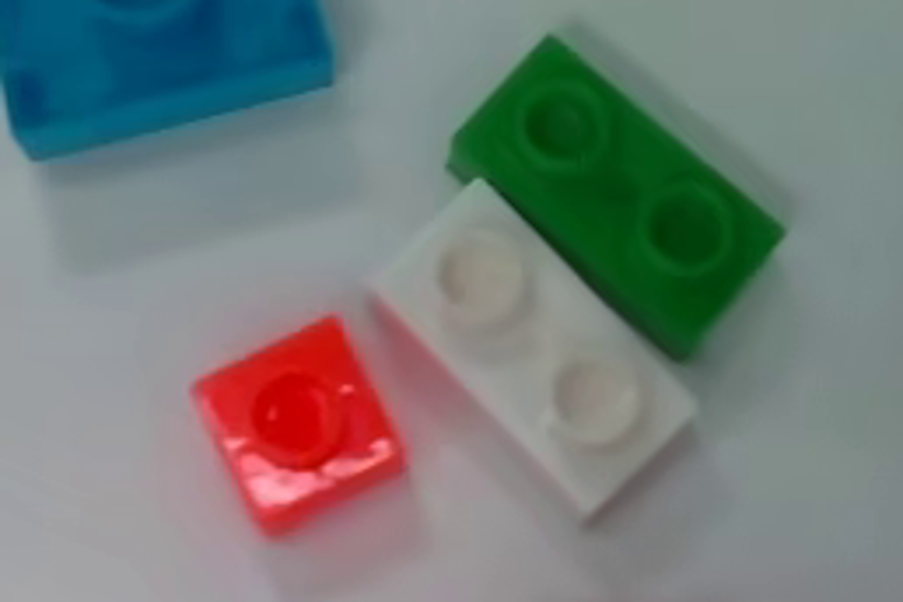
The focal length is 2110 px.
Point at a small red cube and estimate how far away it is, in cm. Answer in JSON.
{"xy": [306, 439], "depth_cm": 19.7}
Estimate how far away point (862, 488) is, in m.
0.209
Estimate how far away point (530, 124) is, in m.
0.209
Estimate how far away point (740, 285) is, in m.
0.205
